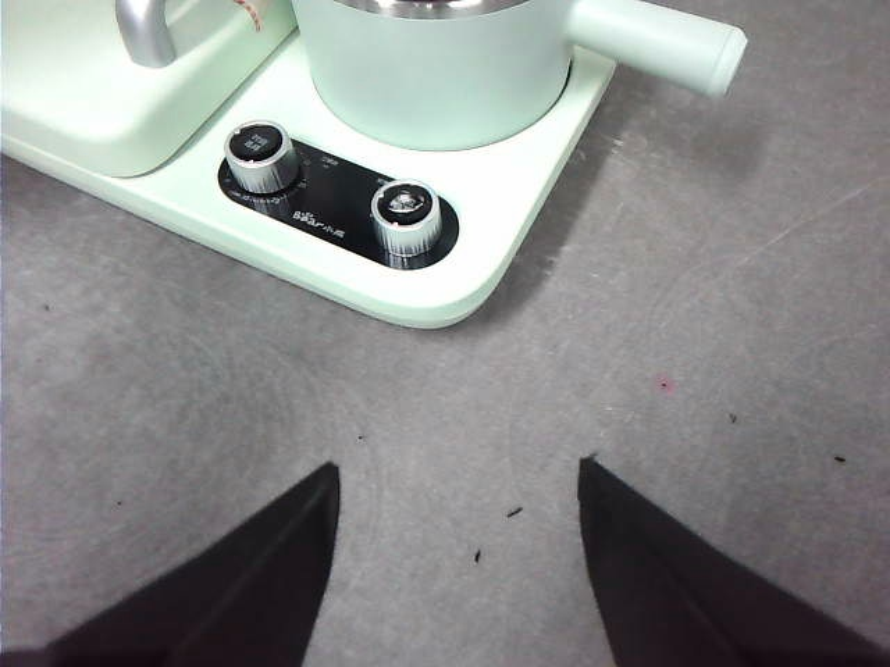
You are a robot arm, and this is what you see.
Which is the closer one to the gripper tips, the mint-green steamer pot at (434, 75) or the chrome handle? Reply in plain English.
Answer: Of the mint-green steamer pot and the chrome handle, the fingers are closer to the mint-green steamer pot.
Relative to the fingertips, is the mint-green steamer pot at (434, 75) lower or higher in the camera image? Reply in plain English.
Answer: In the camera image, the mint-green steamer pot at (434, 75) appears higher than the fingertips.
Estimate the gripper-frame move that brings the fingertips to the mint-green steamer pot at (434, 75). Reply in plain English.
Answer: Using the gripper's own axes, the move from the fingertips to the mint-green steamer pot at (434, 75) is 0.4 inches to the left, 3.1 inches up and 8.6 inches forward.
